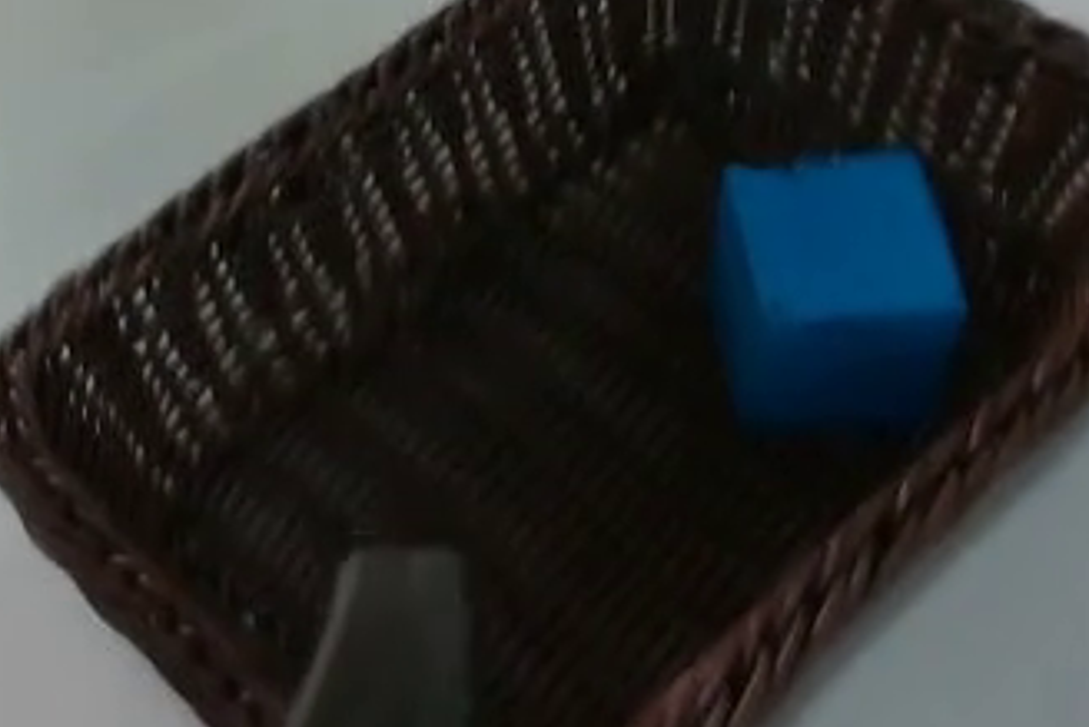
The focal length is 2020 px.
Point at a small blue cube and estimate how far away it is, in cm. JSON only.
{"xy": [835, 267], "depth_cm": 48.4}
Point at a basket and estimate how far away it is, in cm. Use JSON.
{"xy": [413, 323], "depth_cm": 55.3}
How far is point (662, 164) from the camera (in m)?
0.583
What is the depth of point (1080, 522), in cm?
51.5
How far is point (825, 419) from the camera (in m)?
0.510
